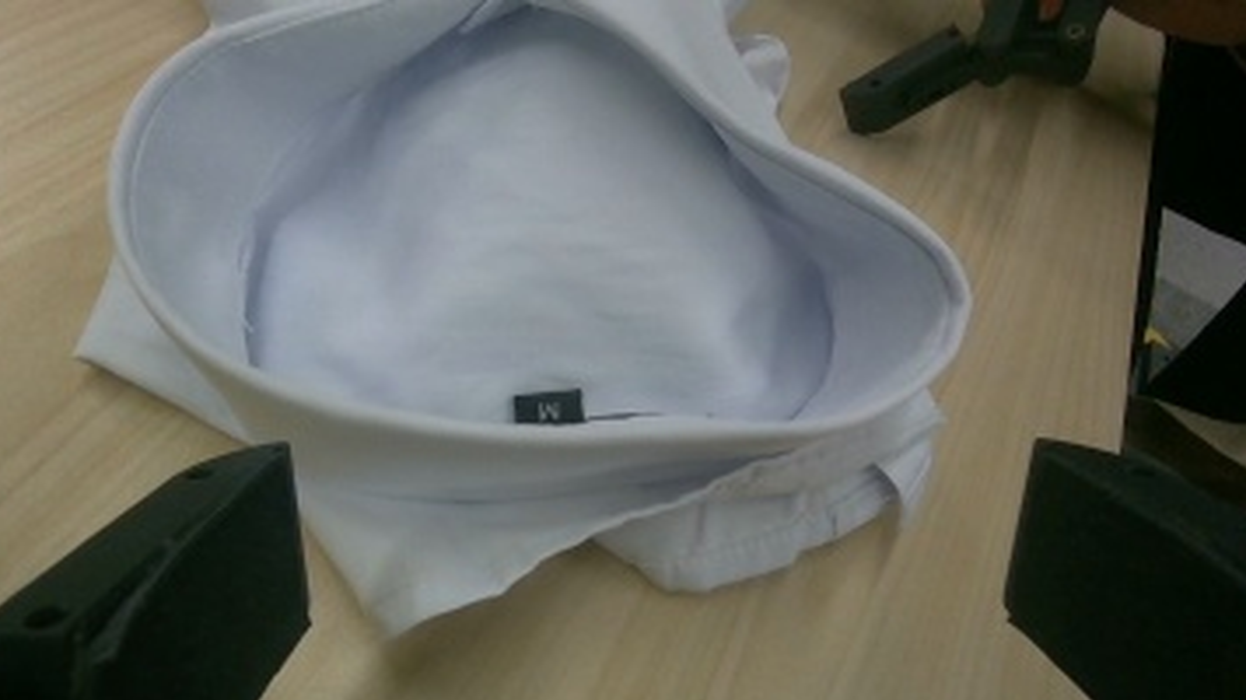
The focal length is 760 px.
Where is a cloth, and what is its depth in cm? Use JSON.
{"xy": [474, 208], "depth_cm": 14.8}
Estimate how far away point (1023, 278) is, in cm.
25.7
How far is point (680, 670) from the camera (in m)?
0.158
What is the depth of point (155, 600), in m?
0.064
